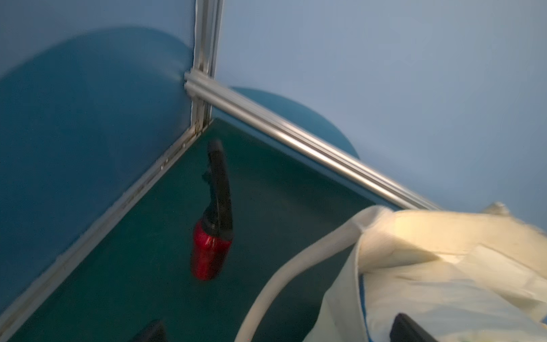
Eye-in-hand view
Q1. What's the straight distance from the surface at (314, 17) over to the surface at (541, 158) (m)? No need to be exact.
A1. 0.42 metres

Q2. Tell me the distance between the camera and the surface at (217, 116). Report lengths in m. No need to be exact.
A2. 0.52 metres

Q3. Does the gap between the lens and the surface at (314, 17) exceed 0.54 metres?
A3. no

